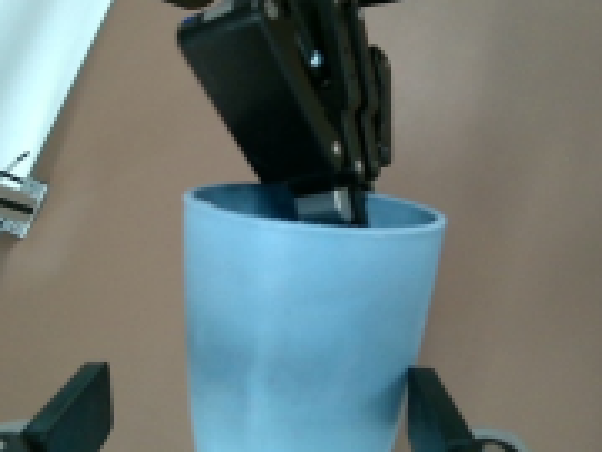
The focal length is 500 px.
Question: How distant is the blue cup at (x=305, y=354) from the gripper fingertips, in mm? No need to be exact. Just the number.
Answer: 34

